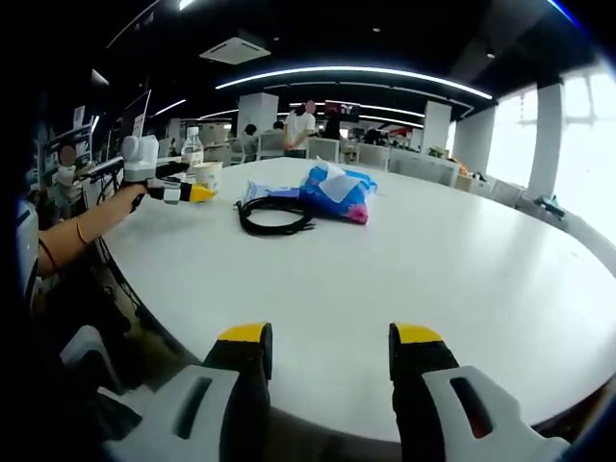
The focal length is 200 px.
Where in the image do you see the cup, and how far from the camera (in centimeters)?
(208,176), 38.6 centimeters

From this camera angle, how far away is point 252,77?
326.4 centimetres

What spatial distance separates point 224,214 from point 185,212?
0.10 metres

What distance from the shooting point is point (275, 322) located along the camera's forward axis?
0.551 feet

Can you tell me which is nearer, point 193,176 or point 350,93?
point 193,176

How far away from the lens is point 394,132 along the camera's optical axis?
4.54 metres

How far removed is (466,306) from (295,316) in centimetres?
20.2

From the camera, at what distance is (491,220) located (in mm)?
528

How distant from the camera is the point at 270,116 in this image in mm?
3904

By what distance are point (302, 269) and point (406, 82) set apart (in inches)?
187.29

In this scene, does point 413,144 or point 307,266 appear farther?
point 413,144

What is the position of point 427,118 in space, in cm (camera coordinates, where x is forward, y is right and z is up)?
(363.4, 239.7, 260.9)

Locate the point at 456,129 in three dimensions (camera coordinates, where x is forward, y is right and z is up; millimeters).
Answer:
(3558, 3168, 2458)

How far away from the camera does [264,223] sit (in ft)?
1.14

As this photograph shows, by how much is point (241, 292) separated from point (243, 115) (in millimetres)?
4722

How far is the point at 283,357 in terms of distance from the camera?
0.14m

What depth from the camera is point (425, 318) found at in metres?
0.18

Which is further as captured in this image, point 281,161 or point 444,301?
point 281,161
